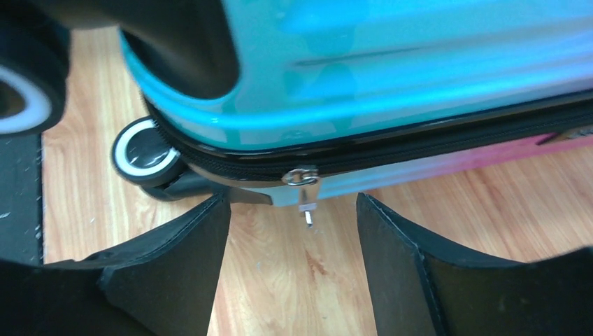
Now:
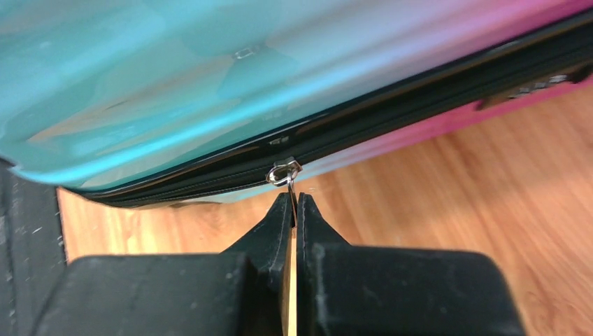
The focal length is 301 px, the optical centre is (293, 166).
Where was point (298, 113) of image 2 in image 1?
[474, 107]
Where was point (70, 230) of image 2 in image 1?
[54, 220]
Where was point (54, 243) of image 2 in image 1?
[27, 235]
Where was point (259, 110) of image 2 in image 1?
[457, 95]
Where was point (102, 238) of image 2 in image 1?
[100, 233]
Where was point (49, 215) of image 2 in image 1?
[27, 199]
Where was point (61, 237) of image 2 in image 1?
[40, 228]
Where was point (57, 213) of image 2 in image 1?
[39, 198]
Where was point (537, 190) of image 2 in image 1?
[547, 224]
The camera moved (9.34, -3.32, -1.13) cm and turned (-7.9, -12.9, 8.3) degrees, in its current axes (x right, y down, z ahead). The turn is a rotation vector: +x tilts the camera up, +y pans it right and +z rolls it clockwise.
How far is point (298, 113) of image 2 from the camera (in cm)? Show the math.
In image 1: (474, 107)
Lens distortion: small
Without the rotation = (474, 107) rotated by (7.9, 12.9, -8.3) degrees = (578, 8)
Disparity in x = 578 - 298 = 280 px
Pixels from centre = 578 - 293 = 285 px
Depth = (focal length * move right - pixels from centre * move ahead) / disparity = (301 * 9.34 - 285 * (-1.13)) / 280 = (2811.34 - (-322.05)) / 280 = 3133.39 / 280 = 11.2 cm
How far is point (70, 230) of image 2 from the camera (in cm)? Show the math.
In image 1: (54, 220)
Lens distortion: small
Without the rotation = (54, 220) rotated by (7.9, 12.9, -8.3) degrees = (158, 198)
Disparity in x = 158 - 70 = 88 px
Pixels from centre = 158 - 293 = -135 px
Depth = (focal length * move right - pixels from centre * move ahead) / disparity = (301 * 9.34 - (-135) * (-1.13)) / 88 = (2811.34 - 152.55) / 88 = 2658.79 / 88 = 30.2 cm
